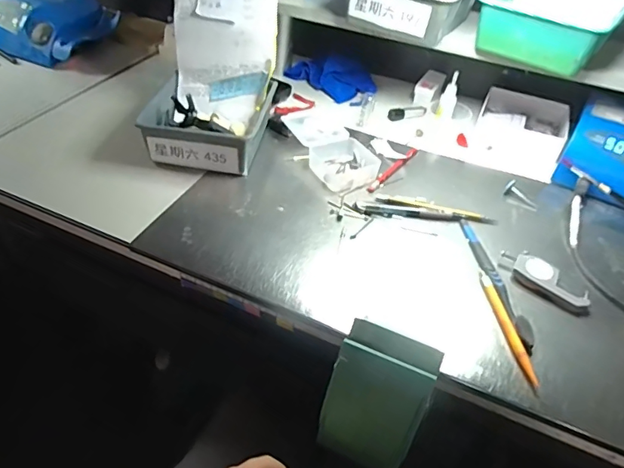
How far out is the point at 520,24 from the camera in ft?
1.990

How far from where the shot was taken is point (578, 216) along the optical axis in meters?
0.607

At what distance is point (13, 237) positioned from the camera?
86.5 centimetres

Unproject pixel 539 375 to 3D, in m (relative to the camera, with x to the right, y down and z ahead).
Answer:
(0.206, 0.129, 0.445)

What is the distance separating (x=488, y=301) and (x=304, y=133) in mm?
335

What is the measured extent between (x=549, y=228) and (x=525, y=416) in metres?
0.255

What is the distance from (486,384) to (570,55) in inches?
16.62

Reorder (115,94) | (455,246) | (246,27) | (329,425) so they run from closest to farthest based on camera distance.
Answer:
1. (329,425)
2. (455,246)
3. (246,27)
4. (115,94)

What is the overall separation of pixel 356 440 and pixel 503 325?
193mm

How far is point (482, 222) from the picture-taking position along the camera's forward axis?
23.51 inches

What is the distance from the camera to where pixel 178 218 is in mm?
568

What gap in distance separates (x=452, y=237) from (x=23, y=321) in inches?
37.47

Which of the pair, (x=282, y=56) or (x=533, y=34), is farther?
(x=282, y=56)

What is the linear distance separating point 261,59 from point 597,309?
52.0 centimetres

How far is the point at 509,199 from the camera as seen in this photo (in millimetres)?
653

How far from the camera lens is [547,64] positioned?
24.33 inches

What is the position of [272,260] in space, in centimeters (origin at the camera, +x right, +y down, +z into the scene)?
(-4.3, 2.9, 52.2)

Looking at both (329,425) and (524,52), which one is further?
(524,52)

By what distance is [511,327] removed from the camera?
0.475 m

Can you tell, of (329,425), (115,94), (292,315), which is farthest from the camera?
(115,94)

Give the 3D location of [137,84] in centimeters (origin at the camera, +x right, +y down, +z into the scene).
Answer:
(-30.4, -26.0, 82.1)

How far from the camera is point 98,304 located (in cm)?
111.8
